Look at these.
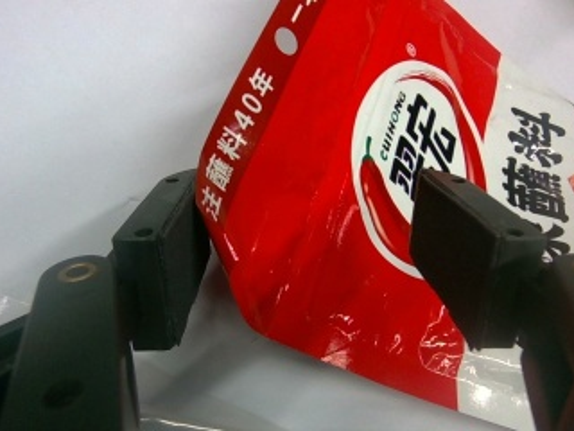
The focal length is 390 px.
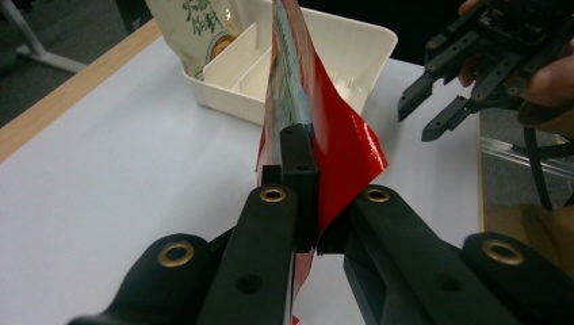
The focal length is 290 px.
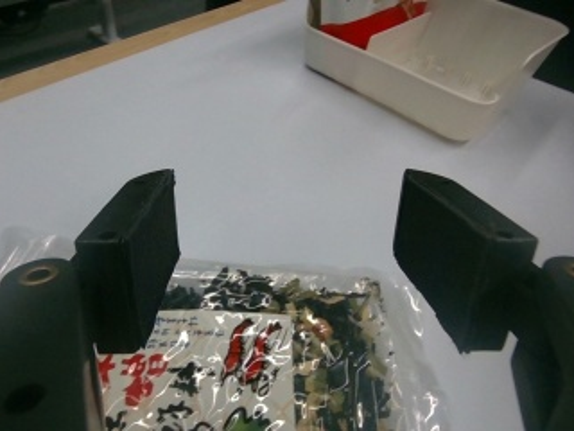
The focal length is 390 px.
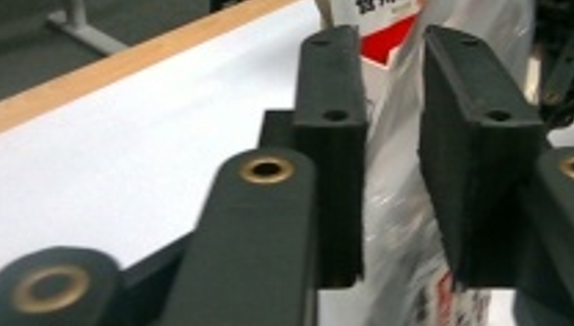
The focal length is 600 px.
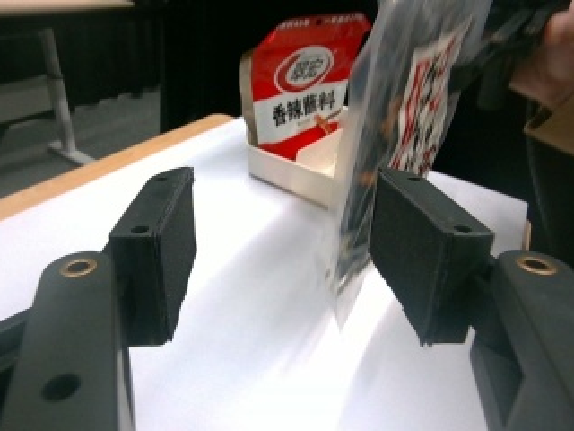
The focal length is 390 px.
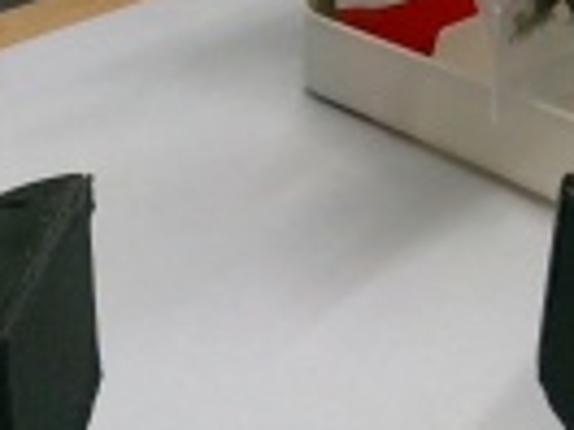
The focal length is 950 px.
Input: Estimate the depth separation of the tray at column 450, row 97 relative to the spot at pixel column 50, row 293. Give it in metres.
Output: 0.389
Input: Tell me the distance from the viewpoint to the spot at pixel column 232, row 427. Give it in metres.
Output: 0.318
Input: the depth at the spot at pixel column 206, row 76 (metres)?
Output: 0.552
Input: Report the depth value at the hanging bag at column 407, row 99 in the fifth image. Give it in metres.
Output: 0.217
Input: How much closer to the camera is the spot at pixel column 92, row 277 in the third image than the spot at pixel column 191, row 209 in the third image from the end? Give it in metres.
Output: 0.389
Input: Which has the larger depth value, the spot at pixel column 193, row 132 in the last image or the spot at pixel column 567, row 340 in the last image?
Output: spot at pixel column 193, row 132 in the last image
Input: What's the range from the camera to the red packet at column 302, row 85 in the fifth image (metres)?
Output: 0.517
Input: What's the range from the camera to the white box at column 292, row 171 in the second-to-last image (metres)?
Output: 0.510
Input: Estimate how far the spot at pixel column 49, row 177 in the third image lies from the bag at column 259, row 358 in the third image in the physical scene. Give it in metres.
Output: 0.224
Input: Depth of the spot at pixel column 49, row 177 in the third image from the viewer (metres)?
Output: 0.297
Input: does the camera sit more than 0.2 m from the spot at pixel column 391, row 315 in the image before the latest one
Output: yes
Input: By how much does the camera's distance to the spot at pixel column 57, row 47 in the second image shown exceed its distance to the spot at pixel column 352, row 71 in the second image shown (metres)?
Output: 1.180
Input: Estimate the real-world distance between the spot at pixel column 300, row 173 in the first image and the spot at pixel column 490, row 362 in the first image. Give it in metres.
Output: 0.085
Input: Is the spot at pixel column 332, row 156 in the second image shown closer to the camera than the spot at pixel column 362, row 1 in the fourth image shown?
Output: yes
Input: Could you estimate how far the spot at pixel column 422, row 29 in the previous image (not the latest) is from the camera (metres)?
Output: 0.198
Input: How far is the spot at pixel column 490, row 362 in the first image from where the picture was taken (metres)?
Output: 0.123
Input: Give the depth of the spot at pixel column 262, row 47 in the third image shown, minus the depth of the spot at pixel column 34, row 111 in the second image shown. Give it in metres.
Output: 0.092
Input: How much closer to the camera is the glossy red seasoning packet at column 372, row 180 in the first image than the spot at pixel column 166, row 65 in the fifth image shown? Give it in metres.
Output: 1.383
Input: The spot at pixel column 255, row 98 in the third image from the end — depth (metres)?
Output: 0.585
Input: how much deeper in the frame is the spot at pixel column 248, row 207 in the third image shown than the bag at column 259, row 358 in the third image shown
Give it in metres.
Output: 0.103
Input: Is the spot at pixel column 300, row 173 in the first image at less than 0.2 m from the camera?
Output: yes
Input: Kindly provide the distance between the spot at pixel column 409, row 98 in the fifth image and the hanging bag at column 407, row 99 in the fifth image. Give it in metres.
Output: 0.003
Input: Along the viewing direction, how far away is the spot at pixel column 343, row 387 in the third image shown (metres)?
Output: 0.200
